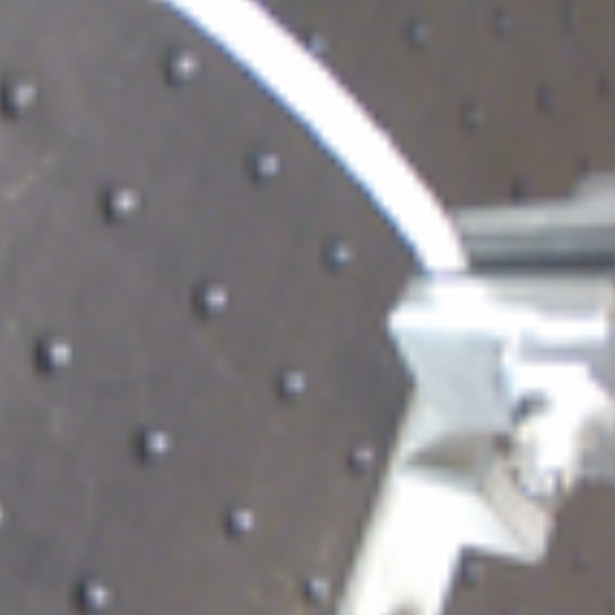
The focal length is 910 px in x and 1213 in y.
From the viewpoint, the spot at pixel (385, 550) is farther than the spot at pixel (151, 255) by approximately 37 millimeters.
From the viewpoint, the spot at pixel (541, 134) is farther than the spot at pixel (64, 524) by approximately 91 millimeters.
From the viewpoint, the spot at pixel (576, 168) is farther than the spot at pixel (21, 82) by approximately 110 millimeters.
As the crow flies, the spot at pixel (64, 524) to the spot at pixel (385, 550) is 79 millimeters.
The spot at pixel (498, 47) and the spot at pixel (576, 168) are 43 millimeters apart.
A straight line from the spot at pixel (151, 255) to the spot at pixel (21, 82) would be 35 millimeters long.
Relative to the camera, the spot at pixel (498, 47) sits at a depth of 235 millimeters.
